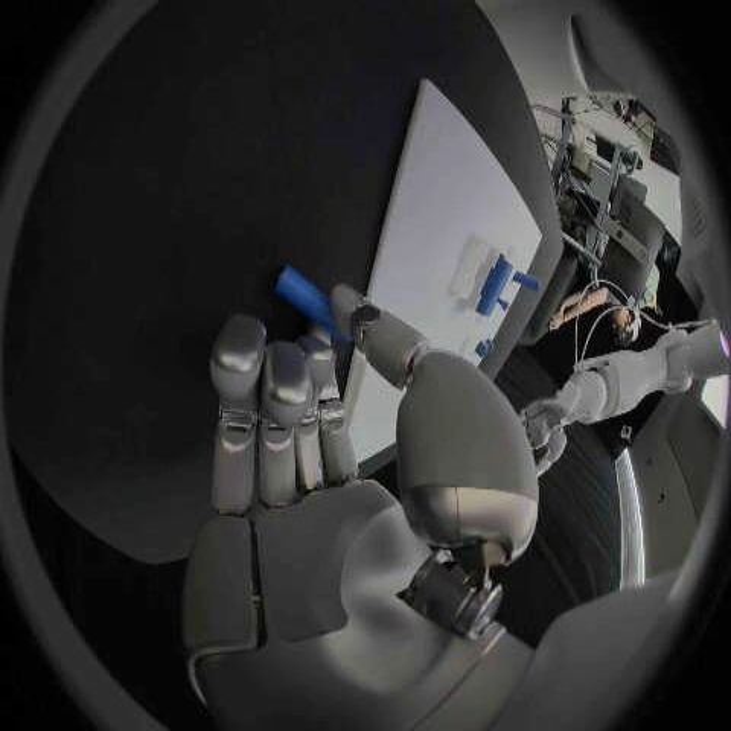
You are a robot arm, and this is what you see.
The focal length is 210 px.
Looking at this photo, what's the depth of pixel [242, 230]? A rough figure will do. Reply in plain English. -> Pixel [242, 230] appears at a camera distance of 9cm.
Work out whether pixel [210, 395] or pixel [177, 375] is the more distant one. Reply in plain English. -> For pixel [210, 395] versus pixel [177, 375], the deeper object is pixel [210, 395].
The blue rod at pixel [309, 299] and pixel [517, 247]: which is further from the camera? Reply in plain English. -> From the camera's viewpoint, the farther of the blue rod at pixel [309, 299] and pixel [517, 247] is pixel [517, 247].
